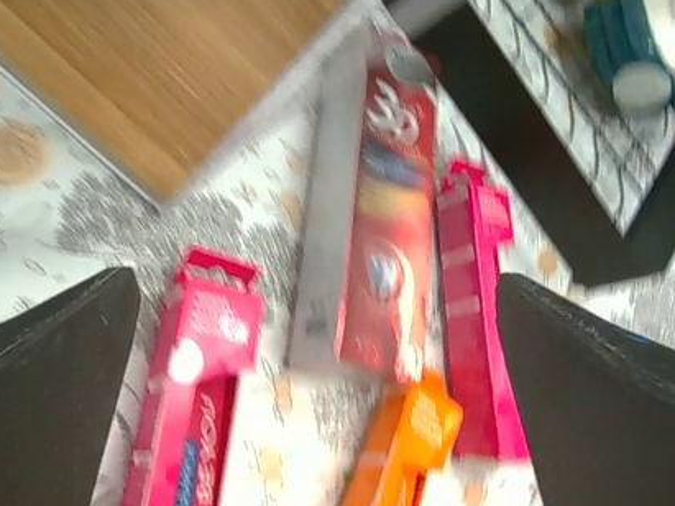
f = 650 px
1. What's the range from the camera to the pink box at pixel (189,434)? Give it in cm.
25.8 cm
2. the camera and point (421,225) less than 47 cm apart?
Yes
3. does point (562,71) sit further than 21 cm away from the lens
Yes
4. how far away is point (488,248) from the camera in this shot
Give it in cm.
37.6 cm
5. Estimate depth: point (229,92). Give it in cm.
32.7 cm
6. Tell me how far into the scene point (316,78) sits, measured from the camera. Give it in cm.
37.9 cm
